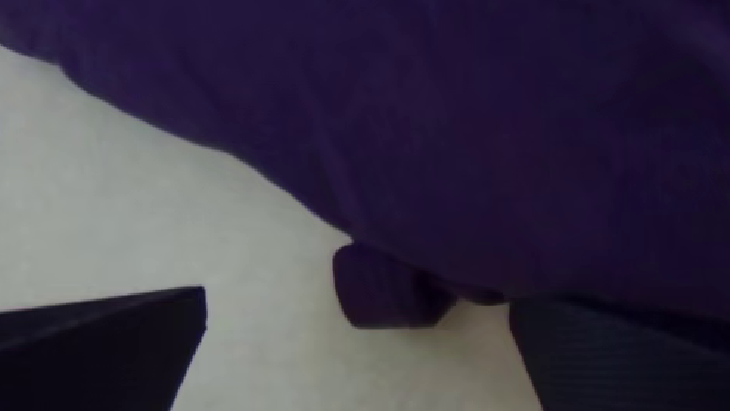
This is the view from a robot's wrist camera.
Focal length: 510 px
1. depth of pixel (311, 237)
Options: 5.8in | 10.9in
5.8in
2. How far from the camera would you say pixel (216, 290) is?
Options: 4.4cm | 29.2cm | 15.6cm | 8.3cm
15.6cm
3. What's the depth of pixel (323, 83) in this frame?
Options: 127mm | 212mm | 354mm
127mm
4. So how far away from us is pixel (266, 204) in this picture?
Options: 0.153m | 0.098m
0.153m
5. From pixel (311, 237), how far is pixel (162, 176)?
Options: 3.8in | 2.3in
2.3in
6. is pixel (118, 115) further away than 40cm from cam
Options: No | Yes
No
